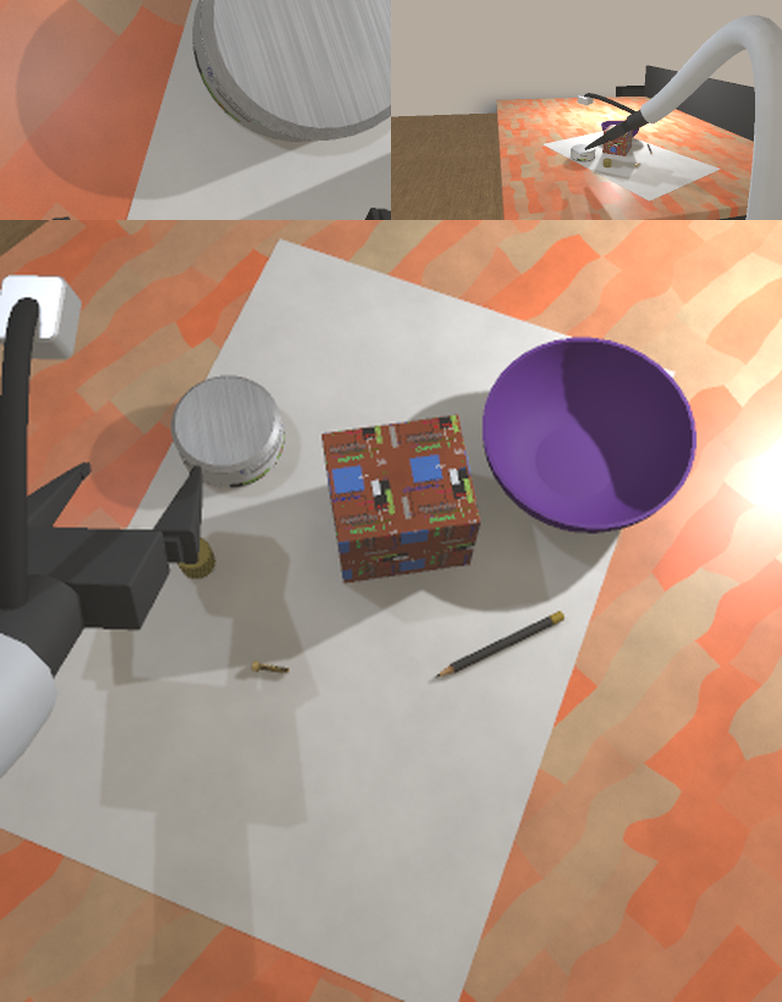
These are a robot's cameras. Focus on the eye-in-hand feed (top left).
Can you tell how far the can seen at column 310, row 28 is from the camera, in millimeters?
183 millimetres.

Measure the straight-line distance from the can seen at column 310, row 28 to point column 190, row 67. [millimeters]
53 millimetres

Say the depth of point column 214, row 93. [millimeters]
Maybe 200 millimetres.

